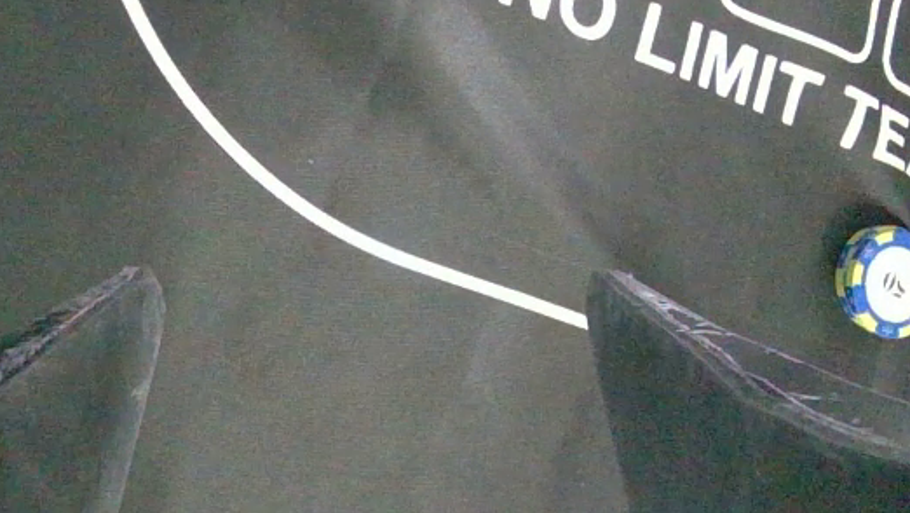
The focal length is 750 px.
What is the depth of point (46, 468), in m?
0.100
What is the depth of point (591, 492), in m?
0.255
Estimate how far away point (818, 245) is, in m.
0.281
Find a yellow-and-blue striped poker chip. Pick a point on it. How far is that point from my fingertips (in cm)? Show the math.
Where the fingertips would meet: at (366, 289), depth ~ 14.9 cm
Yellow-and-blue striped poker chip: at (882, 267), depth ~ 27.6 cm
Ahead = object depth - fingertip depth = 27.6 - 14.9 = 12.7 cm
Right of the fingertips ~ 19.0 cm
Down from the fingertips ~ 0.7 cm
Total distance = sqrt(ahead**2 + right**2 + down**2) = sqrt(12.7**2 + 19.0**2 + 0.7**2) = 22.9 cm
